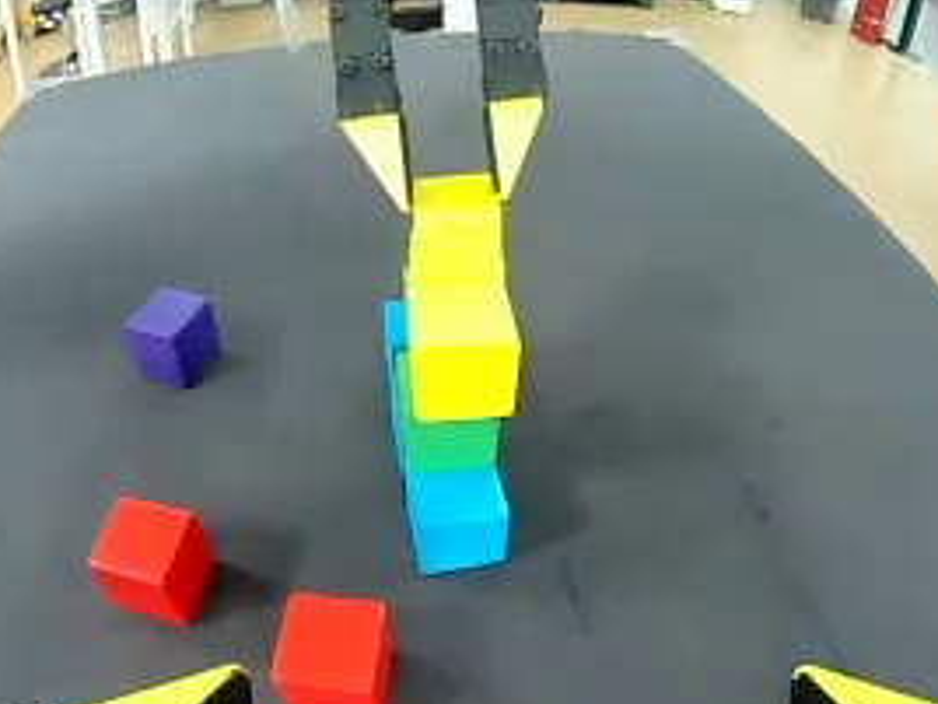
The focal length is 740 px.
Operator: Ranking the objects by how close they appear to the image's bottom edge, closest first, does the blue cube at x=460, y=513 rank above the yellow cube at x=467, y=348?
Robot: yes
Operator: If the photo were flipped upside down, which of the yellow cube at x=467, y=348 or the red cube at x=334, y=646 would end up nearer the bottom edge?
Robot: the yellow cube
